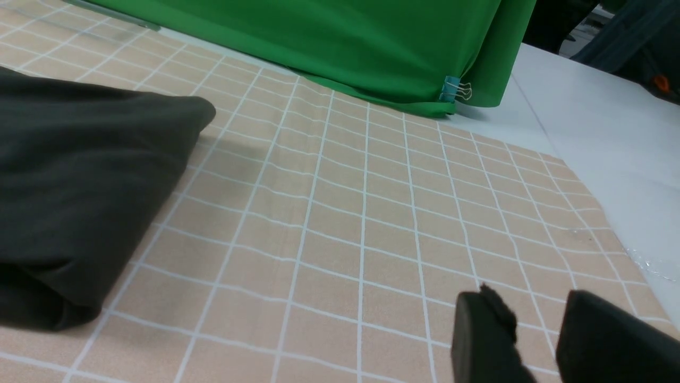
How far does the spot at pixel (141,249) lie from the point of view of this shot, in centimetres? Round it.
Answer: 31 centimetres
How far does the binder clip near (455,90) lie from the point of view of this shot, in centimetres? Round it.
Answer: 62 centimetres
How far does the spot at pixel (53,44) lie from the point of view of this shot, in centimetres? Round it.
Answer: 48 centimetres
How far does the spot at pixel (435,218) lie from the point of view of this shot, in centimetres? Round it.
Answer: 44 centimetres
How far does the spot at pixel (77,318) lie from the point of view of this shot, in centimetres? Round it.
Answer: 26 centimetres
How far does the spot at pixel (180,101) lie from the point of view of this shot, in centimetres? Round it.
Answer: 40 centimetres
